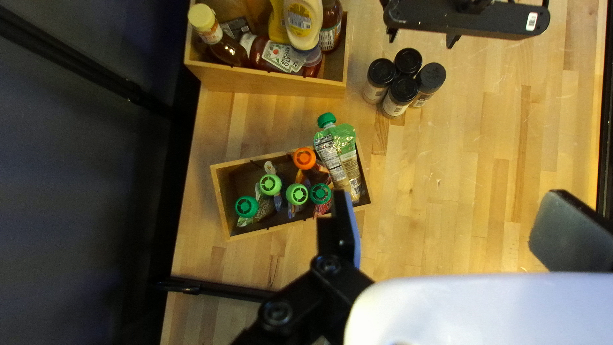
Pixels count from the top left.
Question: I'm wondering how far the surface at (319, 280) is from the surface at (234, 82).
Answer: approximately 574 mm

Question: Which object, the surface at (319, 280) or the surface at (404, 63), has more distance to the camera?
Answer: the surface at (404, 63)

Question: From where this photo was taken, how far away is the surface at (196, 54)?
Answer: approximately 577 mm

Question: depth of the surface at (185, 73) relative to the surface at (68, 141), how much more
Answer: approximately 341 mm

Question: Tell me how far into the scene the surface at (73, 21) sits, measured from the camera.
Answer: approximately 564 mm

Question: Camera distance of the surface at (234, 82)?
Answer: approximately 618 mm

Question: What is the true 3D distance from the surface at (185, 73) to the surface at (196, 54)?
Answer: approximately 385 mm

